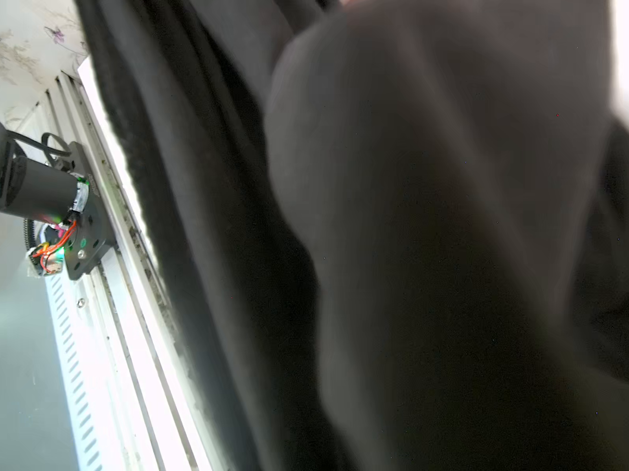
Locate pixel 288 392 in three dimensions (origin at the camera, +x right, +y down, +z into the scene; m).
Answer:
(-0.008, 0.047, 0.085)

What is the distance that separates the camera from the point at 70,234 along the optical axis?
0.319 meters

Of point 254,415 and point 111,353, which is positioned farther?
point 111,353

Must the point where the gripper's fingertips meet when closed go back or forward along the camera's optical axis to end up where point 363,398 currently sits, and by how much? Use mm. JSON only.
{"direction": "back", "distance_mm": 28}

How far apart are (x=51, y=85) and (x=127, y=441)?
23.33 inches

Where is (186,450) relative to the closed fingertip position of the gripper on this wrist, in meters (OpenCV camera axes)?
(-0.100, 0.111, 0.117)

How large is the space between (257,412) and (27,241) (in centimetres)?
47.5

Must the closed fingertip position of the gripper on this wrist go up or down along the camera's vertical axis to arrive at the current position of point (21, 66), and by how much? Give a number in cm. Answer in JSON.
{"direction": "up", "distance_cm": 32.3}

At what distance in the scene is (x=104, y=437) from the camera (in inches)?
9.56

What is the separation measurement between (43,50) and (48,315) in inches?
17.44

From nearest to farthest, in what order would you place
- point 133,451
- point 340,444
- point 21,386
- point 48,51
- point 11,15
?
point 340,444 < point 133,451 < point 21,386 < point 11,15 < point 48,51

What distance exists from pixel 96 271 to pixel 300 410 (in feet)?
1.106

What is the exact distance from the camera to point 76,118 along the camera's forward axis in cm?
41.9

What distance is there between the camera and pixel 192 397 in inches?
8.77

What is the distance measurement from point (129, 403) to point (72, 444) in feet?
0.261

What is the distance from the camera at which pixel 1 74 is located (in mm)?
446

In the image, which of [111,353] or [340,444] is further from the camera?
[111,353]

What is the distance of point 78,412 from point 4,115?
21.24 inches

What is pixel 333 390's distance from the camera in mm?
74

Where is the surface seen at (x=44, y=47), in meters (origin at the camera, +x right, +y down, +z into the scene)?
(-0.469, -0.306, 0.455)

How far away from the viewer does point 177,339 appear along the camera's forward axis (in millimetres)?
245

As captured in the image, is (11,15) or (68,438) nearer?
(68,438)

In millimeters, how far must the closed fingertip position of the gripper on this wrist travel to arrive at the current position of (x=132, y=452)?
239

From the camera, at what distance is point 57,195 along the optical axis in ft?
1.004

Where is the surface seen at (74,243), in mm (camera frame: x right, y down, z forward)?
(-288, 9, 316)

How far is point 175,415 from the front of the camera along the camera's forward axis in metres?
0.224

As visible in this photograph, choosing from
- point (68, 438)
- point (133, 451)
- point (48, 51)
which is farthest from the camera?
point (48, 51)
